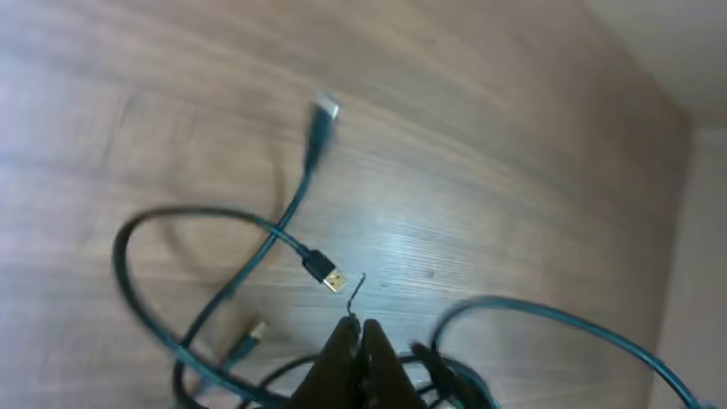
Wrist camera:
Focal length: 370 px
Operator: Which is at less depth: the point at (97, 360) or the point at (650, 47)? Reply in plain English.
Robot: The point at (97, 360) is in front.
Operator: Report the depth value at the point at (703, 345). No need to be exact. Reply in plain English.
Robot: It's roughly 68 centimetres from the lens.
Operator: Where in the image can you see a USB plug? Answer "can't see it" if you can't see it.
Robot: (331, 278)
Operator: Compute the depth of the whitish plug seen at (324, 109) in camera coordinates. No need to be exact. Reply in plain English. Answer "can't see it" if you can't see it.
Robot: I'd say 28 centimetres.
